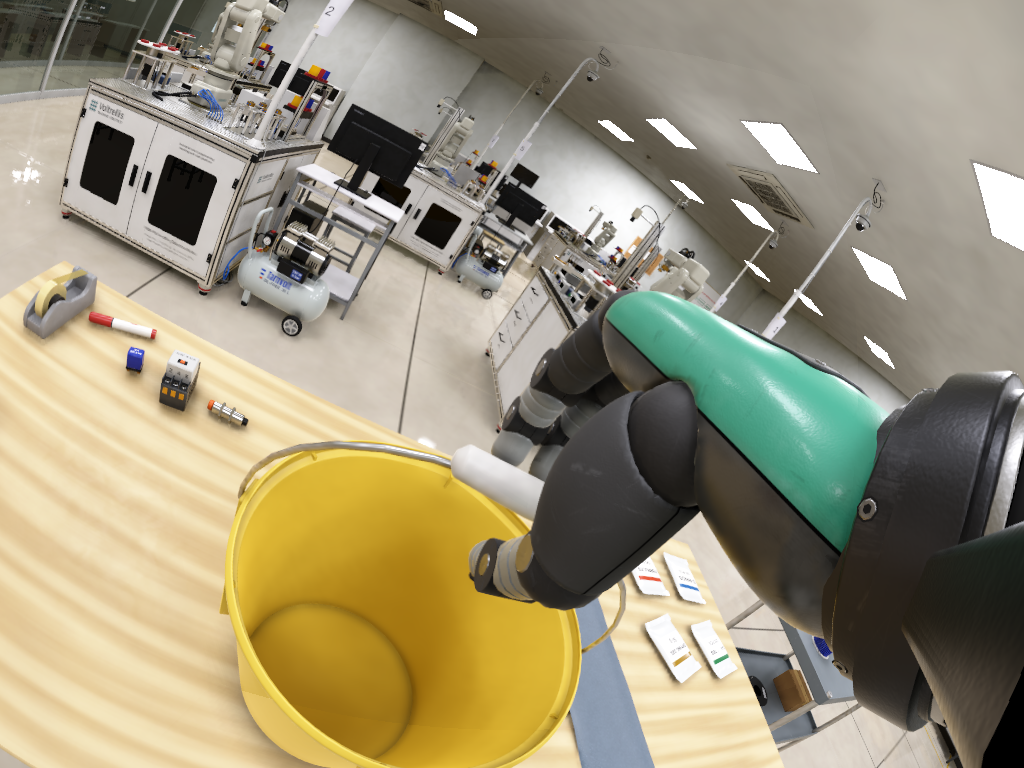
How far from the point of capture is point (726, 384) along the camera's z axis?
83mm

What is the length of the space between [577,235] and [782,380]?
25.330 ft

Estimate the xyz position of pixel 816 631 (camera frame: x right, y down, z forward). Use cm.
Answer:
(6.0, 4.8, 6.2)

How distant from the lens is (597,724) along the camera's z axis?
20.39 inches

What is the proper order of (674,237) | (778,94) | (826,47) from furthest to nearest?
(674,237), (778,94), (826,47)

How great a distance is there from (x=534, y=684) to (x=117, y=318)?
2.727 ft

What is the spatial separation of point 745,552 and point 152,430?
67.9cm

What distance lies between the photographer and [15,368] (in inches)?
13.31

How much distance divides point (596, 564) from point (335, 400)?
2132 millimetres

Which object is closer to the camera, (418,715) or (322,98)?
(418,715)

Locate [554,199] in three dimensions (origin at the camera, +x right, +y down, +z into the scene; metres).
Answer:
(0.905, -3.928, 8.795)

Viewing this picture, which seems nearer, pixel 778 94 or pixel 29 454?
pixel 29 454

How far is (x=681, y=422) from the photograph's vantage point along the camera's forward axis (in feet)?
0.292

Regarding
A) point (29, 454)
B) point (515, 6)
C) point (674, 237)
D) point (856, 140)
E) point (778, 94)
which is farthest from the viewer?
point (674, 237)

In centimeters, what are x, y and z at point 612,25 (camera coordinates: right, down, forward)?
(87.2, -311.2, 286.8)

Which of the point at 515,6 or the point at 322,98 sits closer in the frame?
the point at 322,98

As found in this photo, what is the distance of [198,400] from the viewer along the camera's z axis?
1.859 ft

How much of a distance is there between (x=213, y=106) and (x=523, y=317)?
7.990 feet

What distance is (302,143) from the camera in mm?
2189

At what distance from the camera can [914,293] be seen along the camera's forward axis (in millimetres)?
2936

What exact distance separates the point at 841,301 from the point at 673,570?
664.5cm

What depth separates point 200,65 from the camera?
115.19 inches

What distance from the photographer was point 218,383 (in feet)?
2.034
